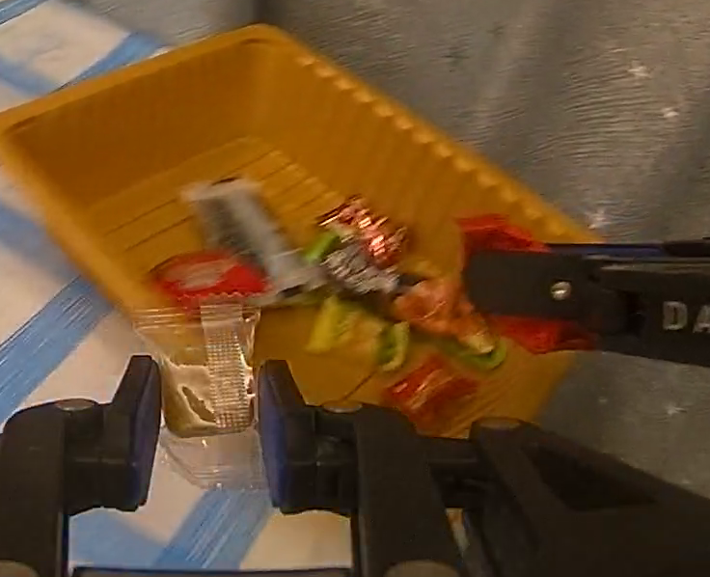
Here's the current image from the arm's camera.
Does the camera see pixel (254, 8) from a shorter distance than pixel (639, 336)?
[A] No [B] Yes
[A] No
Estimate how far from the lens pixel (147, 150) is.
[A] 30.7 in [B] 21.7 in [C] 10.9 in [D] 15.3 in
[D] 15.3 in
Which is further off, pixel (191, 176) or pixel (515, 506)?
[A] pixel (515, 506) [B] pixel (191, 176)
[B] pixel (191, 176)
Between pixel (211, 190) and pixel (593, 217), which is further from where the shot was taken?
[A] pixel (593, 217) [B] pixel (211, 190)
[A] pixel (593, 217)
